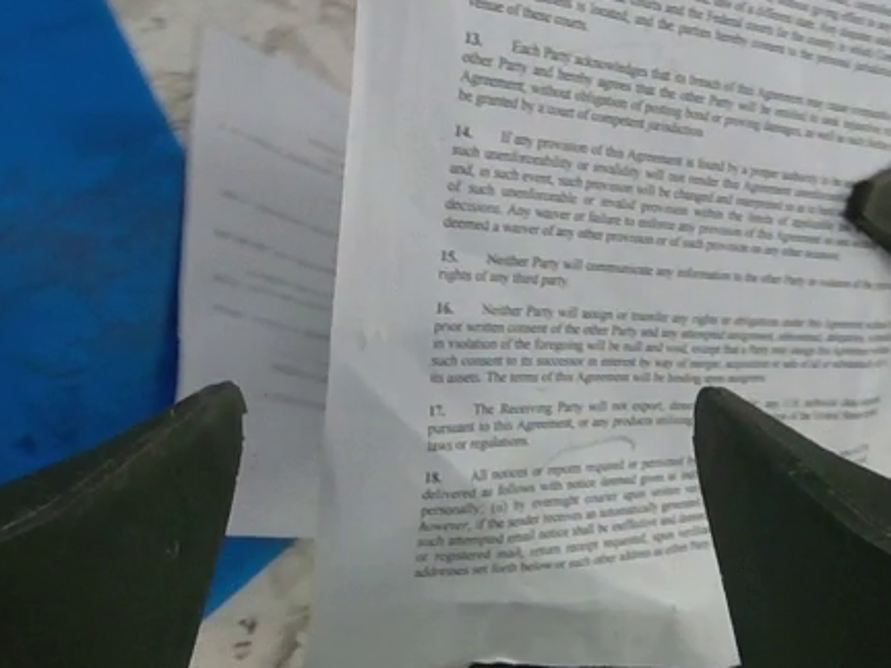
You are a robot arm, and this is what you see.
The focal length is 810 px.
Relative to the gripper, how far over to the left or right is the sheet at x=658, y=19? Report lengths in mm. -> Right 46 mm.
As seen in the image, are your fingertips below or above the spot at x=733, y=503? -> Above.
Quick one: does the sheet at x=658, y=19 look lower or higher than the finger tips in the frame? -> Higher.
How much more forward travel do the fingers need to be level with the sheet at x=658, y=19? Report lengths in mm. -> 105 mm.
